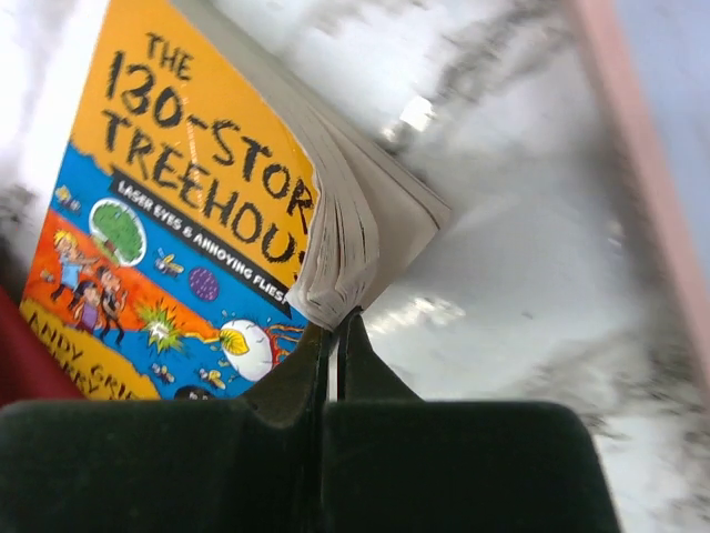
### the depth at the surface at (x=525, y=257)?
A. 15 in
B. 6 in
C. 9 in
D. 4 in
B

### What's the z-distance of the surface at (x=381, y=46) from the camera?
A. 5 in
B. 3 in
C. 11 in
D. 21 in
A

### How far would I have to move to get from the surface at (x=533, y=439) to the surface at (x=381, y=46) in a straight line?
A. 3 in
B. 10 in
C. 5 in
C

